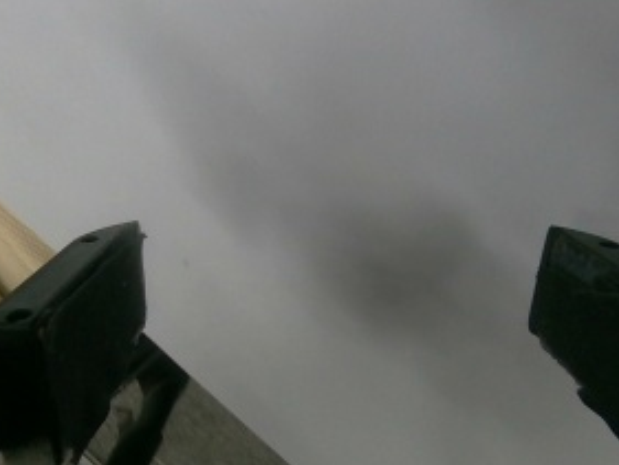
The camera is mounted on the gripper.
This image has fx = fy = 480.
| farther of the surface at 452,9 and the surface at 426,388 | The surface at 426,388 |
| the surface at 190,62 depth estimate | 12.2cm |
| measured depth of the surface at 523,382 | 13.7cm |
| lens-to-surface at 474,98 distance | 11.6cm |
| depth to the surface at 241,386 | 15.2cm |
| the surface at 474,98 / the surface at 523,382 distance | 8.0cm |
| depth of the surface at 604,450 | 14.0cm |
